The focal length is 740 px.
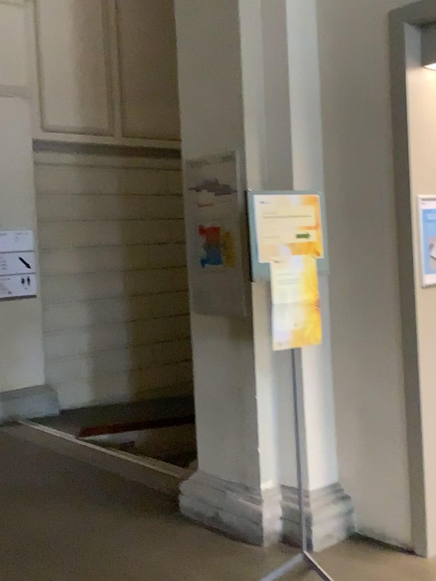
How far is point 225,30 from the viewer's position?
404cm

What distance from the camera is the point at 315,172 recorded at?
401 centimetres

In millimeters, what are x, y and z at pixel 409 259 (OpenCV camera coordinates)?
(932, -154, 3635)

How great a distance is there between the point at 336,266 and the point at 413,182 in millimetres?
643

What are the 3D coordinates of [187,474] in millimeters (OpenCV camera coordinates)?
(-205, 1224, 4984)

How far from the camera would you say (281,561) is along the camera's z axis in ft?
12.3

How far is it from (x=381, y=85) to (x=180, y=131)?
118 cm

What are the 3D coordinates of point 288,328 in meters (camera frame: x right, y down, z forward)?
(0.32, 0.17, 3.42)

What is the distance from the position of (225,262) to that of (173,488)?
1661 millimetres

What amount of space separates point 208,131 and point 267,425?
166 cm

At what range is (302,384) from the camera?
395 centimetres

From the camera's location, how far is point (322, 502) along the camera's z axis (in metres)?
3.95

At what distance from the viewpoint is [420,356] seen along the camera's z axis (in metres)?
3.67

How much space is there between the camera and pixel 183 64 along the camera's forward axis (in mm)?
4136

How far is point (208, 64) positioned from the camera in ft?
13.4

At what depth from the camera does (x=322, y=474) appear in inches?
157
